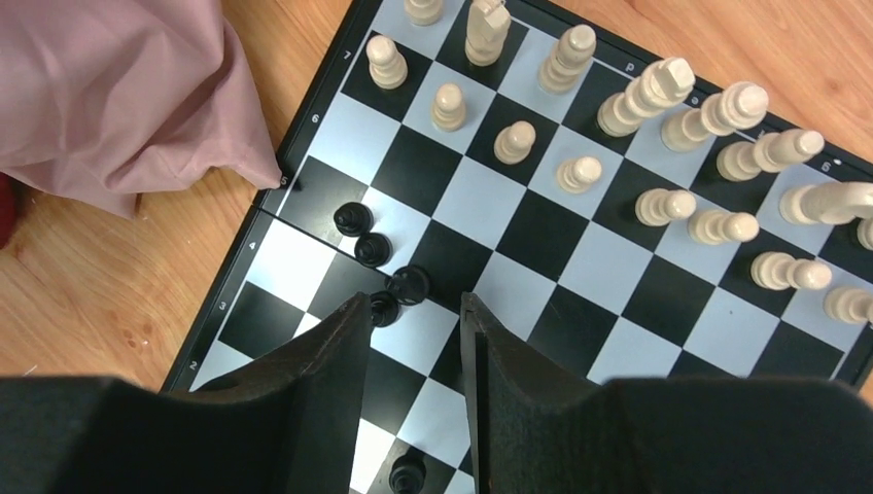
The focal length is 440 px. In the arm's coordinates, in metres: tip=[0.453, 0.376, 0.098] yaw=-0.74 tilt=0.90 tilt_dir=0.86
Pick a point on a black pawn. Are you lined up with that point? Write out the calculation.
Black pawn: at (353, 216)
Where the gripper would land if it went straight down: (421, 292)
Offset right in the picture ≈ -0.028 m
Offset up in the picture ≈ 0.032 m
Picture right, in the arm's axes = (cos(yaw), sin(yaw)) = (cos(-0.74), sin(-0.74)) = (0.738, -0.674)
Picture up, in the arm's axes = (-sin(yaw), cos(yaw)) = (0.674, 0.738)
Move = offset right * picture right + offset up * picture up = -0.028 * (0.738, -0.674) + 0.032 * (0.674, 0.738) = (0.001, 0.042) m
New position = tip + move = (0.453, 0.376) + (0.001, 0.042) = (0.454, 0.418) m
Distance to move = sqrt(0.001^2 + 0.042^2) = 0.042 m
Lined up (within 0.02 m)? 0.042 >= 0.02, so no
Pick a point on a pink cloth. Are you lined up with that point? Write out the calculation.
Pink cloth: at (132, 105)
Where the gripper would land if it went straight down: (421, 292)
Offset right in the picture ≈ -0.110 m
Offset up in the picture ≈ 0.073 m
Picture right, in the arm's axes = (cos(yaw), sin(yaw)) = (cos(-0.74), sin(-0.74)) = (0.738, -0.674)
Picture up, in the arm's axes = (-sin(yaw), cos(yaw)) = (0.674, 0.738)
Move = offset right * picture right + offset up * picture up = -0.110 * (0.738, -0.674) + 0.073 * (0.674, 0.738) = (-0.032, 0.128) m
New position = tip + move = (0.453, 0.376) + (-0.032, 0.128) = (0.421, 0.504) m
Distance to move = sqrt((-0.032)^2 + 0.128^2) = 0.132 m
Lined up (within 0.02 m)? 0.132 >= 0.02, so no
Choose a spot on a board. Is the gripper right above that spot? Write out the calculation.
Board: at (634, 303)
Where the gripper would land if it went straight down: (421, 292)
Offset right in the picture ≈ 0.095 m
Offset up in the picture ≈ -0.005 m
Picture right, in the arm's axes = (cos(yaw), sin(yaw)) = (cos(-0.74), sin(-0.74)) = (0.738, -0.674)
Picture up, in the arm's axes = (-sin(yaw), cos(yaw)) = (0.674, 0.738)
Move = offset right * picture right + offset up * picture up = 0.095 * (0.738, -0.674) + (-0.005) * (0.674, 0.738) = (0.067, -0.068) m
New position = tip + move = (0.453, 0.376) + (0.067, -0.068) = (0.520, 0.308) m
Distance to move = sqrt(0.067^2 + (-0.068)^2) = 0.095 m
Lined up (within 0.02 m)? 0.095 >= 0.02, so no
